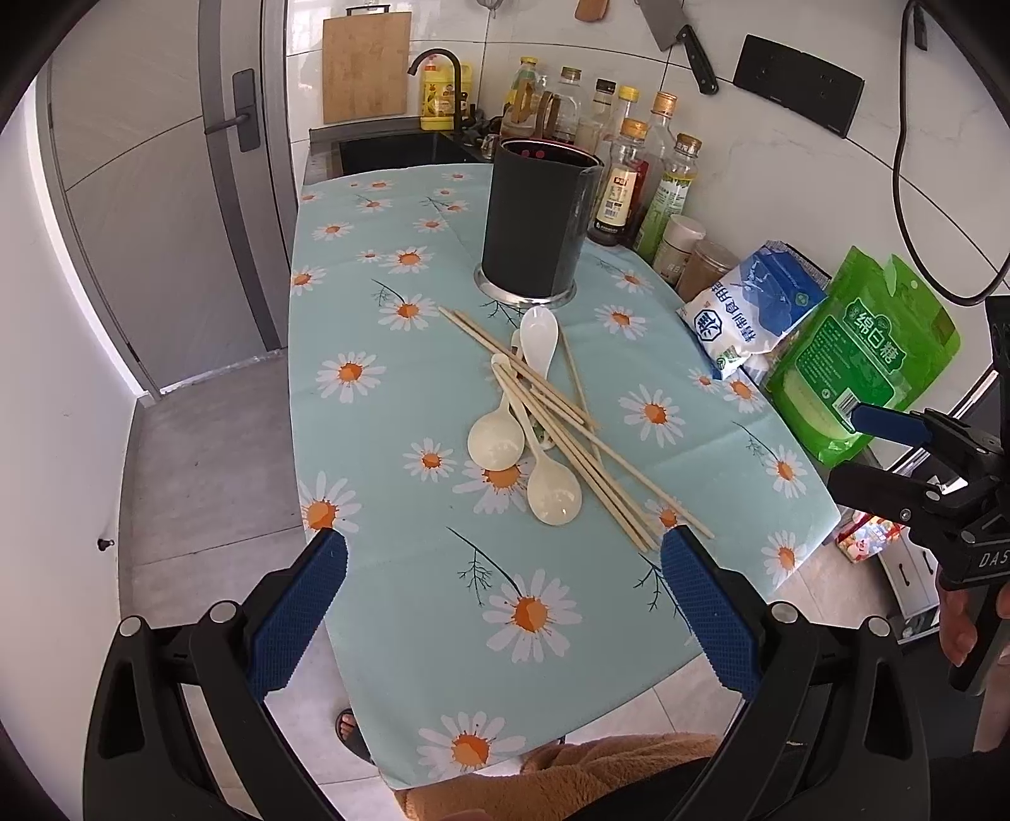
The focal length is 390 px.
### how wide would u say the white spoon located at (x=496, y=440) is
4.3 cm

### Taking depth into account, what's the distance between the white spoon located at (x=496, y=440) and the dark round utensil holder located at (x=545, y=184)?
23.2 cm

